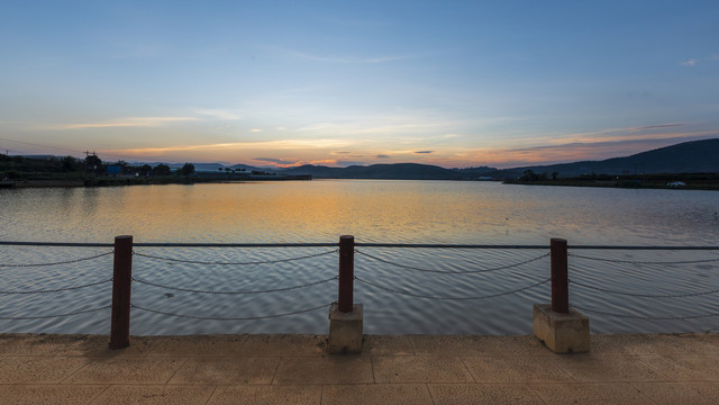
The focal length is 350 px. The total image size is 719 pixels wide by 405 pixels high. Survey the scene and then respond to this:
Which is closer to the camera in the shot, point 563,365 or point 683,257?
point 563,365

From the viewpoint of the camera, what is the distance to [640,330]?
350 inches

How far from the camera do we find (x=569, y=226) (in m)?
31.5

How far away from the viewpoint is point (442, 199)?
7288 cm

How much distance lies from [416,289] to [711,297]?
965 centimetres

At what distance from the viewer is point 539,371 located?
4422 millimetres

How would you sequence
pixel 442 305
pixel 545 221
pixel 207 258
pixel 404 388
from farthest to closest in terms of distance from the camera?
pixel 545 221 → pixel 207 258 → pixel 442 305 → pixel 404 388

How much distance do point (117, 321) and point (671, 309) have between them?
1401 cm

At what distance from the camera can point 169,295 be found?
37.7ft

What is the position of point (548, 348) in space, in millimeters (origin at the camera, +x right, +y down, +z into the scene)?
(2768, 2128, 5066)

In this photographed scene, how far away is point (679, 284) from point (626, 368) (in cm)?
1214

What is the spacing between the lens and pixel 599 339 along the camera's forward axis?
5.38m

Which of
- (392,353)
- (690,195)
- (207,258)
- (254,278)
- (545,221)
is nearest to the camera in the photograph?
(392,353)

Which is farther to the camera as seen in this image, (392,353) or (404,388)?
(392,353)

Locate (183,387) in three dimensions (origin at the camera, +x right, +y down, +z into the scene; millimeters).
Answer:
(-2054, 2159, 4047)

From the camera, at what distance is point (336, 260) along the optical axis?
1631 centimetres

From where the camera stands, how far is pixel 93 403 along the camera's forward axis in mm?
3730

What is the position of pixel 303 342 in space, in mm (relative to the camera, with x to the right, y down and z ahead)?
(-836, 2102, 5207)

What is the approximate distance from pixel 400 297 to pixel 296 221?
2455 cm

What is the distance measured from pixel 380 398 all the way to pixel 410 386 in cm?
45

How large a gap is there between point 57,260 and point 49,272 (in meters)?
3.12

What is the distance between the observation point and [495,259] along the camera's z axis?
17.0 m

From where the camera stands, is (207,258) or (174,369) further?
(207,258)
